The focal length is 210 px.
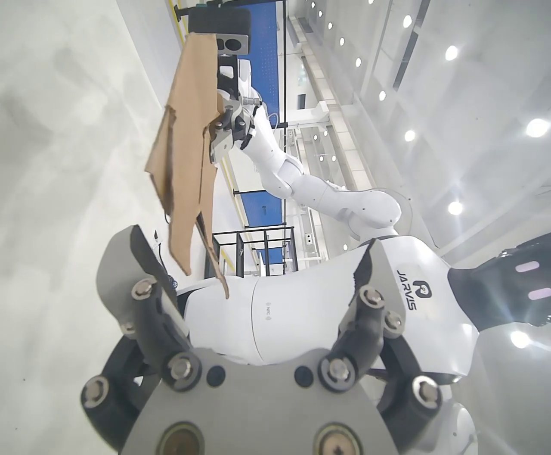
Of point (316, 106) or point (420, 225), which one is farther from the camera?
point (316, 106)

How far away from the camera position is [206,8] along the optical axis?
198mm

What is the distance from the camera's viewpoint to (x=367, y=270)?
0.326 ft

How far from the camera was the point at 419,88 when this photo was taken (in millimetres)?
3385

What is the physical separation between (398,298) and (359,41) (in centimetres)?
650.2

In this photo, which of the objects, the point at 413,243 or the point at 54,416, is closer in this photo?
the point at 54,416

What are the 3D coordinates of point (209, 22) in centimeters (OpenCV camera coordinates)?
(-5.6, -21.8, 20.0)

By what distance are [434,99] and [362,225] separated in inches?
166.64

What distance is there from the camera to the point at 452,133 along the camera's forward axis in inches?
117.86

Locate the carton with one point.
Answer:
(185, 142)

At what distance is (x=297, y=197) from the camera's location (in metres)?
0.584

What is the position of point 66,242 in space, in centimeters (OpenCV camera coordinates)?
(-24.7, 1.4, 24.6)

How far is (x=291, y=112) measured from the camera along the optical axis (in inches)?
219.88

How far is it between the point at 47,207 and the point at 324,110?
6385mm

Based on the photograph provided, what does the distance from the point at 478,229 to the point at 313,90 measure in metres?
5.156

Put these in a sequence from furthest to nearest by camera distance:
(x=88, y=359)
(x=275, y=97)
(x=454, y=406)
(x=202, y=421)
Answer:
(x=275, y=97)
(x=454, y=406)
(x=88, y=359)
(x=202, y=421)

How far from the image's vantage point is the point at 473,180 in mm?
2827

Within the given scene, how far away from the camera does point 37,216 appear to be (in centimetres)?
21.0
